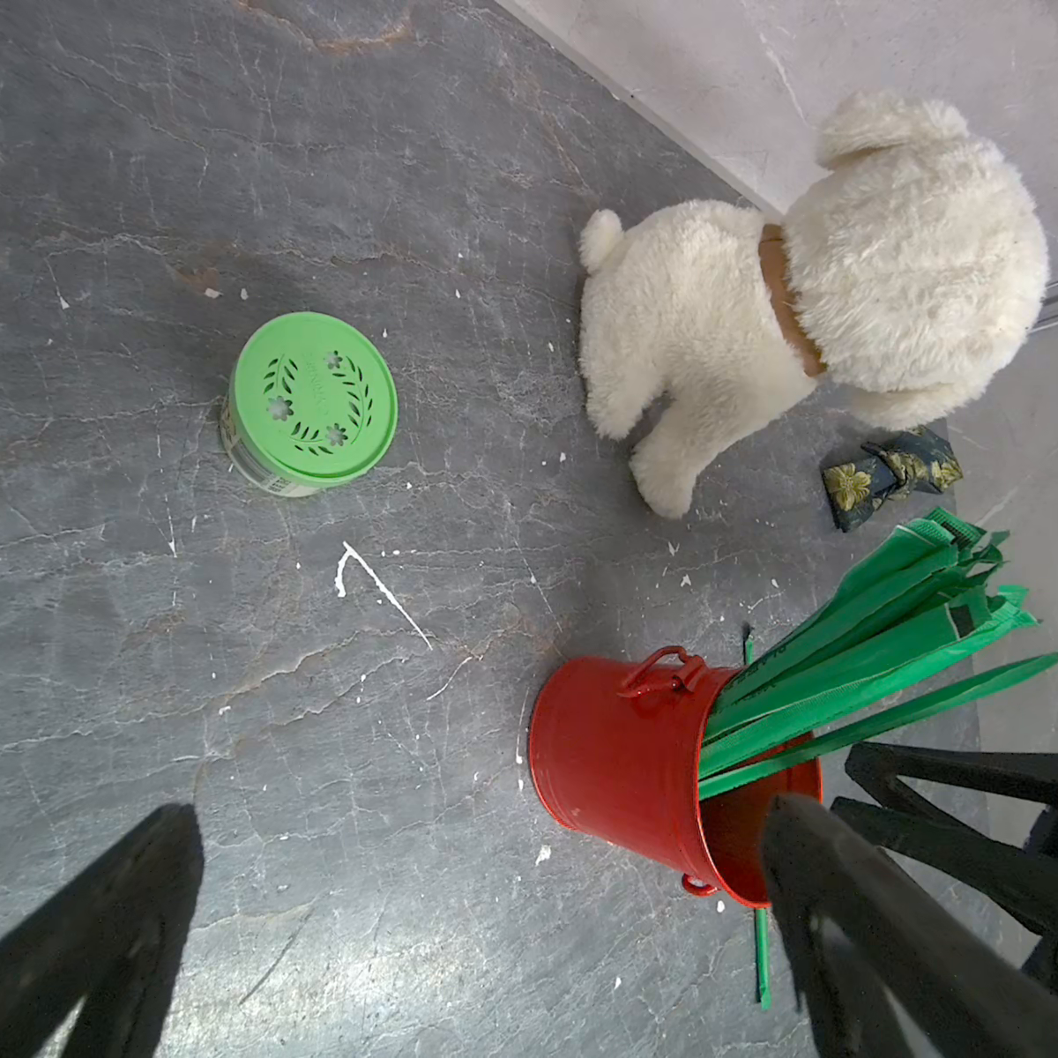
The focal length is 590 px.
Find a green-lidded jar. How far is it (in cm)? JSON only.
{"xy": [312, 394], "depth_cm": 24.0}
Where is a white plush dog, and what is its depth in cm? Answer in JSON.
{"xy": [905, 266], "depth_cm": 27.5}
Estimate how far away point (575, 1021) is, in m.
0.32
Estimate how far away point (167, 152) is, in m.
0.27
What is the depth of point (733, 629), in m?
0.45
